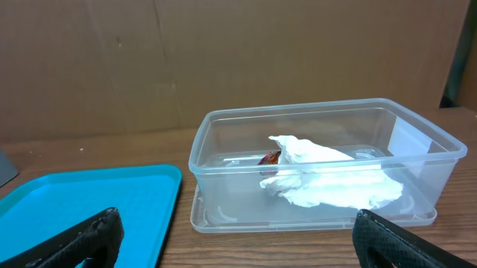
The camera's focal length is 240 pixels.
Does the end effector have to travel left to line up with the white napkin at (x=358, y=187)? no
What is the forward (approach-axis) distance from the jaw tips to the white napkin (cm)? Roughly is fine. Just the number. 21
